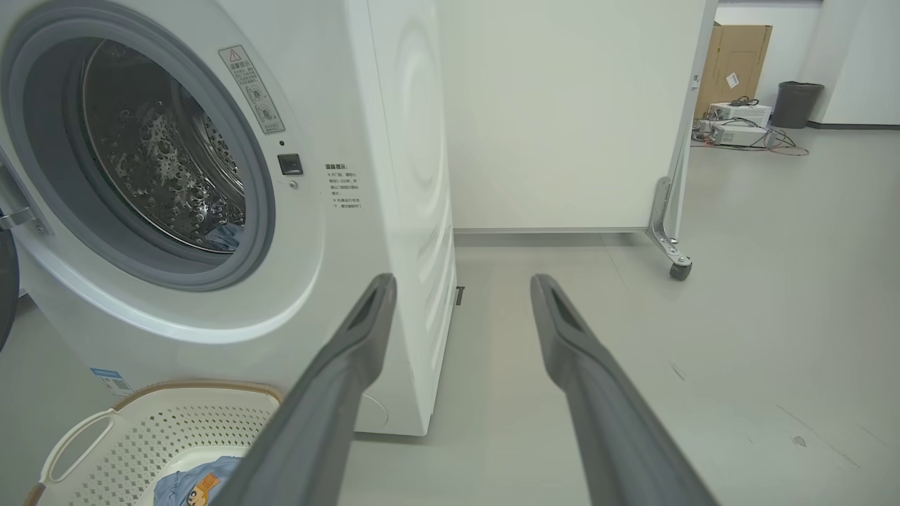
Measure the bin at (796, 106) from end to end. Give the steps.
Actual span: about 26.7 cm
Edges: (792, 128), (802, 83)
Span in pixels = sqrt((802 - 792)^2 + (128 - 83)^2) = 46 px
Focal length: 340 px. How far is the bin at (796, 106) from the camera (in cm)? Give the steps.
Distance from the camera = focal length * actual span / span in pixels = 340 * 26.7 / 46 = 197.3 cm
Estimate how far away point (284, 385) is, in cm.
51.2
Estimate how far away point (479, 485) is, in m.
0.502
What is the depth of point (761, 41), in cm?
220.5
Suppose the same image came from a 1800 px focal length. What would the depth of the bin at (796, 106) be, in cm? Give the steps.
Distance from the camera = focal length * actual span / span in pixels = 1800 * 26.7 / 46 = 1044.8 cm
